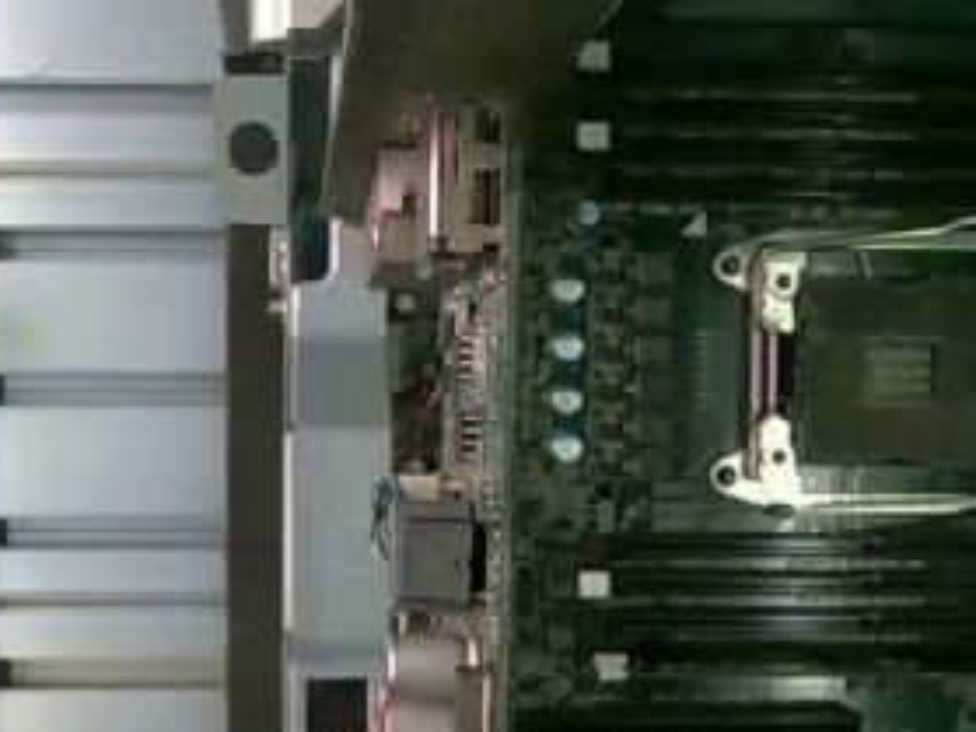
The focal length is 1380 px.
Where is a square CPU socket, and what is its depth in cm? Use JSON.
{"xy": [897, 358], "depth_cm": 36.9}
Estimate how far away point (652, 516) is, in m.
0.372
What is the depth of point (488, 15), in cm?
11.6
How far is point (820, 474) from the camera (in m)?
0.371
